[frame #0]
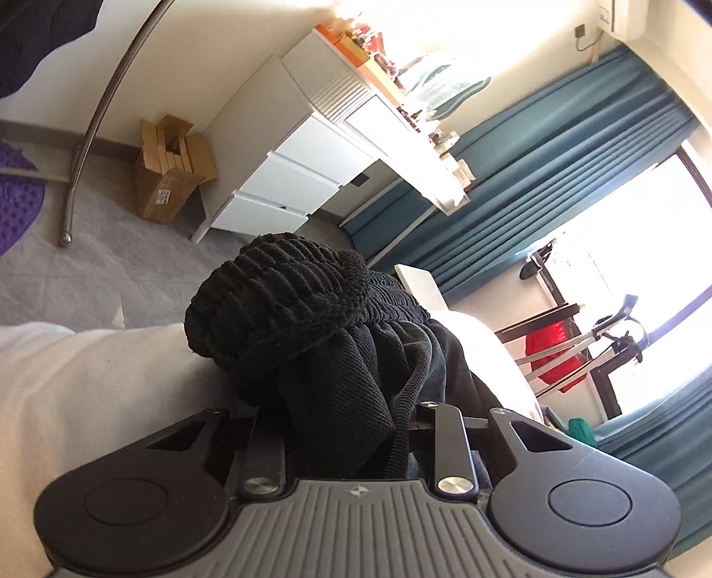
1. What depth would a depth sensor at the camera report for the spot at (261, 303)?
Roughly 87 millimetres
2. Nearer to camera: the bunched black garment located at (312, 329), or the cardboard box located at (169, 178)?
The bunched black garment
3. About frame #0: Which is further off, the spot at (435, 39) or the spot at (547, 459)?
The spot at (435, 39)
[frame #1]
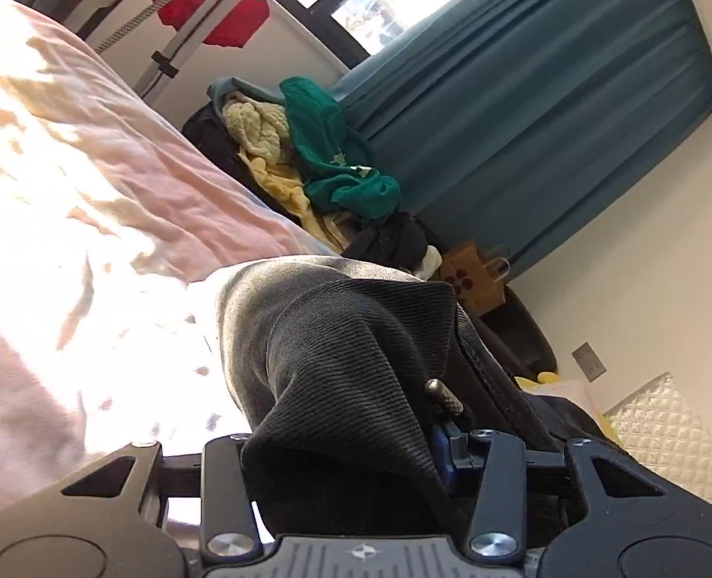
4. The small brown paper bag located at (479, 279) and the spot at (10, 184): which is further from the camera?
The small brown paper bag located at (479, 279)
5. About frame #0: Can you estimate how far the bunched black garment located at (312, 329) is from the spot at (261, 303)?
Roughly 16 millimetres
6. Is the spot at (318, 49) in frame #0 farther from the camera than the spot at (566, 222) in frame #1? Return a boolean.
False
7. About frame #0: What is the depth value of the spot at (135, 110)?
Roughly 814 millimetres
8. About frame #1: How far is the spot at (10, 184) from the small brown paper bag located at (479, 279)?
Roughly 1736 millimetres
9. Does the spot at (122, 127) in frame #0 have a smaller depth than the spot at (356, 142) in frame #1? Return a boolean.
True
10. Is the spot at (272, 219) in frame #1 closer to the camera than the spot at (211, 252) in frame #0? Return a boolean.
True
